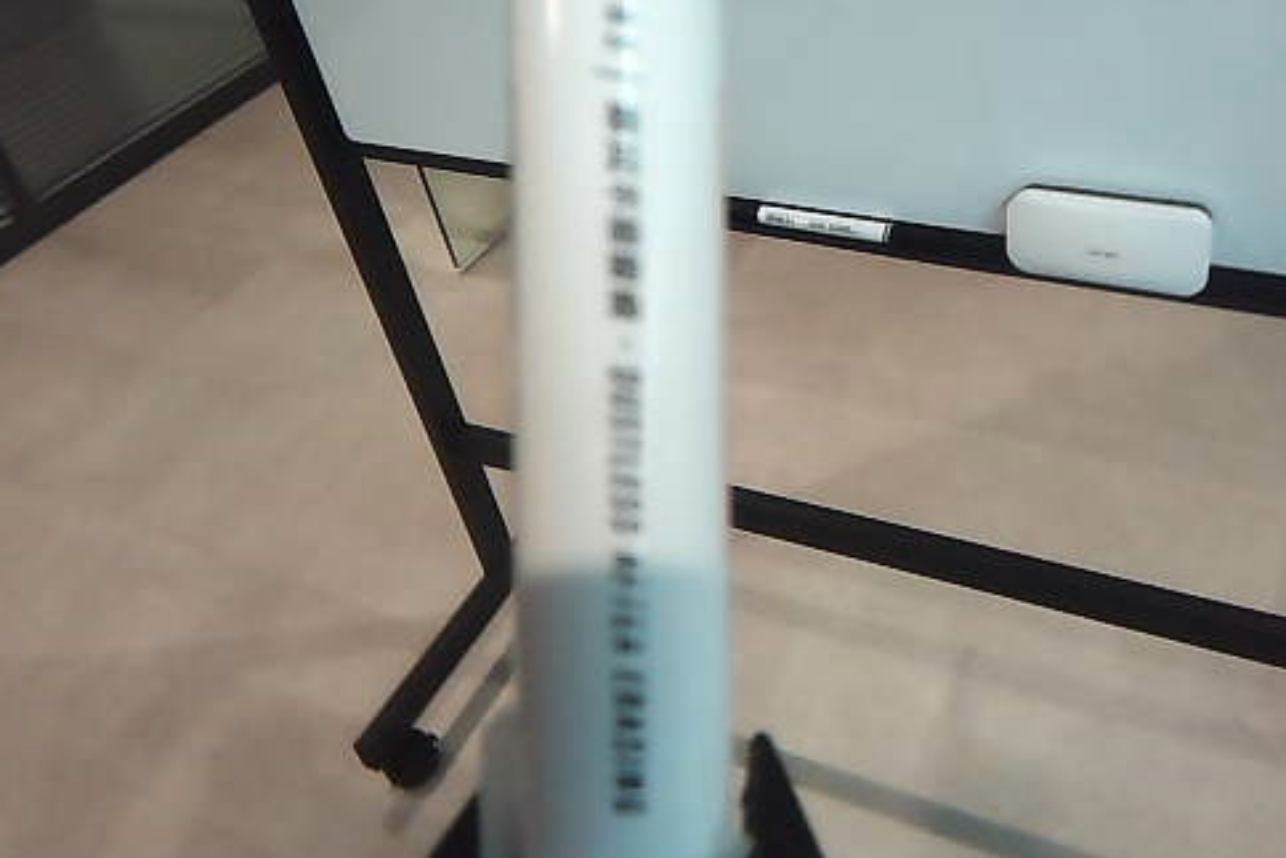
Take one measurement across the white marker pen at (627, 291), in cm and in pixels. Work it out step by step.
True size ~ 1.3 cm
Edges: (518, 292), (722, 291)
Size in the image = sqrt((722 - 518)**2 + (292 - 291)**2) = 204 px
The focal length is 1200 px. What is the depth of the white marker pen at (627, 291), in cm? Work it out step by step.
Distance = focal length * true size / size in the image = 1200 * 1.3 / 204 = 7.6 cm
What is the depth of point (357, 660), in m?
1.520
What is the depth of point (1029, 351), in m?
1.795
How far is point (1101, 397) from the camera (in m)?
1.693
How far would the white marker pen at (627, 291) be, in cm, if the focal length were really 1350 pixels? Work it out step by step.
Distance = focal length * true size / size in the image = 1350 * 1.3 / 204 = 8.6 cm
